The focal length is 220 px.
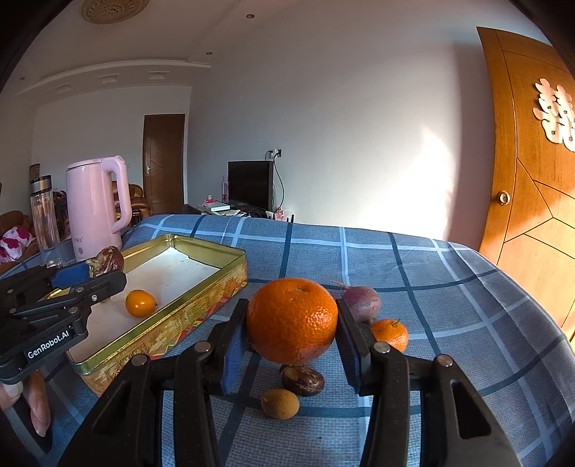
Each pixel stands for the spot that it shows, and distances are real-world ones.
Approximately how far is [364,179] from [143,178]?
404.7cm

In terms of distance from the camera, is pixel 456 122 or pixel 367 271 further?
pixel 456 122

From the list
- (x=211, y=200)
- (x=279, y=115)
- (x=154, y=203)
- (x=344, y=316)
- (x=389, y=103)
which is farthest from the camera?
(x=154, y=203)

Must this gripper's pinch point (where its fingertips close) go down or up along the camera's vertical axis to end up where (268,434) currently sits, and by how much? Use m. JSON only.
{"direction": "down", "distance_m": 0.105}

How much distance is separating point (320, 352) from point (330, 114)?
1.63 m

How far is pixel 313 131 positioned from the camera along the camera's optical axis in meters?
1.51

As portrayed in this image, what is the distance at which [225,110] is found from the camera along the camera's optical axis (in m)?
2.45

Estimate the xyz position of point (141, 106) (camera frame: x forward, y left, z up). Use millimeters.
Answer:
(2860, 2853, 2705)

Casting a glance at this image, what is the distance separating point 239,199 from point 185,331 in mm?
2120

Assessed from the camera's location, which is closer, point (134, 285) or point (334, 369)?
point (334, 369)

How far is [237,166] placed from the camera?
2.12 meters

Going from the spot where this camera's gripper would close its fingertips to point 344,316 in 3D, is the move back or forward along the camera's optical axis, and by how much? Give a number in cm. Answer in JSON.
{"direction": "back", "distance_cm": 3.2}

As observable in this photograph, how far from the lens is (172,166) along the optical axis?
3.78 metres

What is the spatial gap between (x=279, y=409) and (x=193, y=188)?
13.847 ft

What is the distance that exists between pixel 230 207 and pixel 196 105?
2666mm

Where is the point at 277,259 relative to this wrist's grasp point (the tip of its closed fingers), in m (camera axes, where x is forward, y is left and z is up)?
(0.262, 0.024, 0.015)

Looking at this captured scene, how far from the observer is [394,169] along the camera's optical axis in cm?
113.4

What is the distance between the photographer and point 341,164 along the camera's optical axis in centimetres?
140.4

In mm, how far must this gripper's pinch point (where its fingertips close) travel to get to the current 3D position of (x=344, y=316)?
41

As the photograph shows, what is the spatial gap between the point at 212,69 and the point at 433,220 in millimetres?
3803

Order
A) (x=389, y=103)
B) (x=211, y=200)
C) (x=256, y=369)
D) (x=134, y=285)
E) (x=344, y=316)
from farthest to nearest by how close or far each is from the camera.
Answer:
(x=211, y=200), (x=389, y=103), (x=134, y=285), (x=256, y=369), (x=344, y=316)

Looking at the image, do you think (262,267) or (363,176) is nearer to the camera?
(262,267)

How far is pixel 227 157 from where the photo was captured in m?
2.58

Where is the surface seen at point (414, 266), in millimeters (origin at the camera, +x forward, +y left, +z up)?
(354, -225, -35)

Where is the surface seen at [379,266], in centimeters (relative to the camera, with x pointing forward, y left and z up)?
(36.6, -15.7, -3.3)

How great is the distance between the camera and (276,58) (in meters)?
1.57

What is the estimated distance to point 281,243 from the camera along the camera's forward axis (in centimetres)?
41.8
